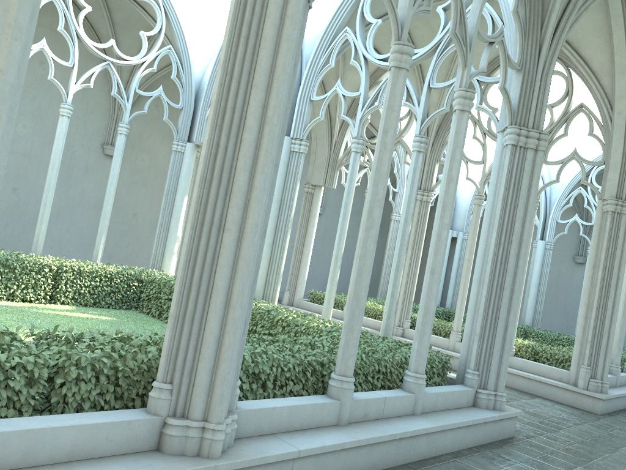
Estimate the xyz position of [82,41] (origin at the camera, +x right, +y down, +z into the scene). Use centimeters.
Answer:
(-483, -404, 1135)

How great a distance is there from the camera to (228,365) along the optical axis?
150 inches

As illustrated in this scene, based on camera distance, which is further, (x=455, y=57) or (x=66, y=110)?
(x=455, y=57)

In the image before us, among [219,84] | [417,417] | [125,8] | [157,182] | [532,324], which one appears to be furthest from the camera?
[532,324]

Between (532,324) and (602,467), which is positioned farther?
(532,324)

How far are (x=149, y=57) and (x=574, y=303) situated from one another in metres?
19.4

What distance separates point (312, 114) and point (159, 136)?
198 inches

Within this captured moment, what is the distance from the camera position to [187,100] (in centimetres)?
1315

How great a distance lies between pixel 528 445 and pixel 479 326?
1624mm

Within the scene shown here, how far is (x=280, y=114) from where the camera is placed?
3910mm

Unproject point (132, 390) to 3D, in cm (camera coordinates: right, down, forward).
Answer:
(-134, 115, 402)

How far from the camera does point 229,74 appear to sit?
3.88m

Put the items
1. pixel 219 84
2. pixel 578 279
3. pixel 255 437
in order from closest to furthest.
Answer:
pixel 219 84 → pixel 255 437 → pixel 578 279

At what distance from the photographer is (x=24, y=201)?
14691 mm

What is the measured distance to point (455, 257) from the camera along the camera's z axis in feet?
72.2

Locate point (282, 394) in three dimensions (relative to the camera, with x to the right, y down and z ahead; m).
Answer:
(-0.30, 1.57, 5.34)

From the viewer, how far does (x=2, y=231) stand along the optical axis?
47.2 ft

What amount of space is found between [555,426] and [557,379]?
2.78m

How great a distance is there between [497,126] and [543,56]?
1.06 meters

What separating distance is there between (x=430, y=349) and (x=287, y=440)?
3426mm

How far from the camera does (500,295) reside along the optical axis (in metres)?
7.14

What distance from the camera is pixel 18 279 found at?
9917mm

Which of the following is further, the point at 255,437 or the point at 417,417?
the point at 417,417
